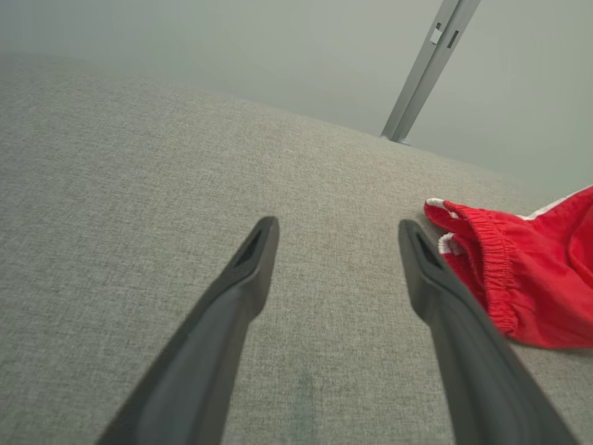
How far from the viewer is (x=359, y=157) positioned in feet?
1.052

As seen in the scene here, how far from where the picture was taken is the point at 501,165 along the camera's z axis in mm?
722

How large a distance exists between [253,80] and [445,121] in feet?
1.433

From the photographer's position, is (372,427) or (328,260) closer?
(372,427)

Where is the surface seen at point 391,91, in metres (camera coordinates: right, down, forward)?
(0.200, -0.275, 0.613)

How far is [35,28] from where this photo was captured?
1.605 feet

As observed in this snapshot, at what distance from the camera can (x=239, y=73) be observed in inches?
22.39

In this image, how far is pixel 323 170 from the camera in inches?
11.03

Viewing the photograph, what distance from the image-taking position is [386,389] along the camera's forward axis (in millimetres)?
157

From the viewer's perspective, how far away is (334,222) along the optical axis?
0.232 metres

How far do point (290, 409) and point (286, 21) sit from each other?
1.880 feet

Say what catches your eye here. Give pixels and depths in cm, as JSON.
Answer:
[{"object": "grey metal post", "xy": [428, 68], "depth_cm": 59.3}, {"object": "garment", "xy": [582, 266], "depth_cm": 21.2}]

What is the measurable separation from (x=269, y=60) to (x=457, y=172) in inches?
15.59

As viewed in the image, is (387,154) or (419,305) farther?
(387,154)

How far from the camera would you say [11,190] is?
18.7 cm

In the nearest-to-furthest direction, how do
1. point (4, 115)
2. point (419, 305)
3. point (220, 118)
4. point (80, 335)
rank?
1. point (419, 305)
2. point (80, 335)
3. point (4, 115)
4. point (220, 118)

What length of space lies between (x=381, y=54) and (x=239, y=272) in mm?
609

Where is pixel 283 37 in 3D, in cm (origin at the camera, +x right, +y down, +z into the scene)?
(-2.4, -32.9, 53.3)
